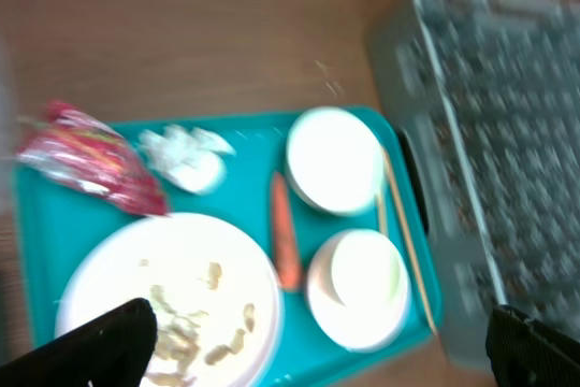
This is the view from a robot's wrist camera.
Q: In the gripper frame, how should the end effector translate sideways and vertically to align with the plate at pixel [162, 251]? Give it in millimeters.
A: Left by 151 mm / down by 121 mm.
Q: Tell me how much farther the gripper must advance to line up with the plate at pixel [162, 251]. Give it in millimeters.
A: Approximately 201 mm.
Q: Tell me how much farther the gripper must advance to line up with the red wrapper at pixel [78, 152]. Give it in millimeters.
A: Approximately 219 mm.
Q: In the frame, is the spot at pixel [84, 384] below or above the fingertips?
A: Below.
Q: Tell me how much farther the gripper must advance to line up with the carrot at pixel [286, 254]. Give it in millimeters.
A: Approximately 228 mm.
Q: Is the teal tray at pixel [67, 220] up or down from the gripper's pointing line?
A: Down.
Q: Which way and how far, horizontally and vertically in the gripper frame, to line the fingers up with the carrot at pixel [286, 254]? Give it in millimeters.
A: Left by 37 mm / down by 143 mm.
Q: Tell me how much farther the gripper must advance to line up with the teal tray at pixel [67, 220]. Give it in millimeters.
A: Approximately 197 mm.
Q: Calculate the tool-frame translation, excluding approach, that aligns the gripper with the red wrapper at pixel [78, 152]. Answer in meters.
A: Left by 0.215 m / down by 0.028 m.
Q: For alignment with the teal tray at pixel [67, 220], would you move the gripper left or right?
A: Left.
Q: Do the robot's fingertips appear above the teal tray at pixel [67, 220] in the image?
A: No.
